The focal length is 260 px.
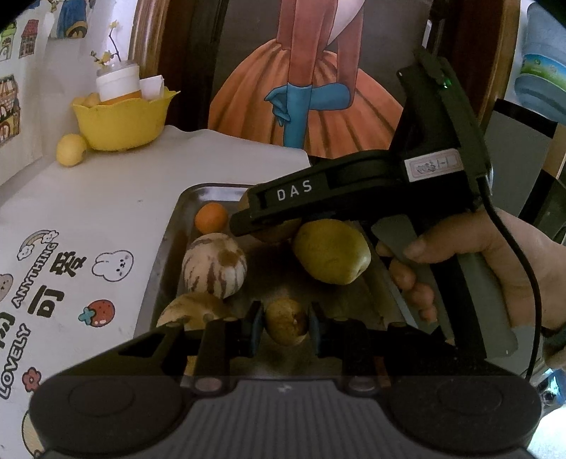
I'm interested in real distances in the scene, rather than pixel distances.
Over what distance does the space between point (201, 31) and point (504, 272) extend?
2.693 ft

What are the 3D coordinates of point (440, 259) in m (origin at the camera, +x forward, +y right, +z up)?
(0.133, 0.089, -0.008)

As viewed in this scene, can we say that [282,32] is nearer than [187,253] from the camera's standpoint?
No

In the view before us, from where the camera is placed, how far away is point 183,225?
25.1 centimetres

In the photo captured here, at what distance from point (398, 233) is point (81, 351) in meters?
0.230

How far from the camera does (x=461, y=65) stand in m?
0.532

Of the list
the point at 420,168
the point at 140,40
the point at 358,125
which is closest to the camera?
the point at 420,168

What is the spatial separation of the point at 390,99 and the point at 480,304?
2.590ft

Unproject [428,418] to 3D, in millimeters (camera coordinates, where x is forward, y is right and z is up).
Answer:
(41, 31, -38)

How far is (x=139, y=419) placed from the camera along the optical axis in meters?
0.041

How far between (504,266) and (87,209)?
38.7 centimetres

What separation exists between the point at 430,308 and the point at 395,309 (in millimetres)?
57

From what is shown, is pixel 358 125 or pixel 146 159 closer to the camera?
pixel 146 159

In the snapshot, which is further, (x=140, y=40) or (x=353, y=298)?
(x=140, y=40)

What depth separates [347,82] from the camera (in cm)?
66.1

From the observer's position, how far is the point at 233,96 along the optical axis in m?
0.668

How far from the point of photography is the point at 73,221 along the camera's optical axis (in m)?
0.223

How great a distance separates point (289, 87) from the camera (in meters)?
0.663

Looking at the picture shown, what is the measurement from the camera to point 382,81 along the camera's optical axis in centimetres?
65.7

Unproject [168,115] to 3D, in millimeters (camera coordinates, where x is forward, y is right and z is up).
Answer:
(591, -311, 345)

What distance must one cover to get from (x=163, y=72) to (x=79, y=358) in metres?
0.597

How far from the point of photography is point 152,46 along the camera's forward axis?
38.0 centimetres

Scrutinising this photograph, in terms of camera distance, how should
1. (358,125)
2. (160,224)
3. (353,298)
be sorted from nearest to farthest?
(353,298), (160,224), (358,125)
